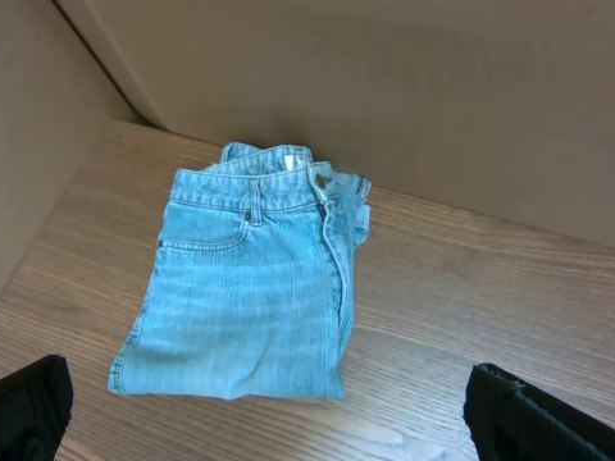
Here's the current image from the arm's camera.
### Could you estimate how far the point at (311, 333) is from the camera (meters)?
around 0.392 meters

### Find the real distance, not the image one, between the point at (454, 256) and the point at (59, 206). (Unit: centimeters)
around 48.7 centimeters

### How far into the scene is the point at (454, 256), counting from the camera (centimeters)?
around 47.7 centimeters

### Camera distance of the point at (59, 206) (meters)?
around 0.511 meters

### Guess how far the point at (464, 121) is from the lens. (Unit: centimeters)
around 35.6 centimeters

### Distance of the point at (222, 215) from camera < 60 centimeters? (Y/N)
Y

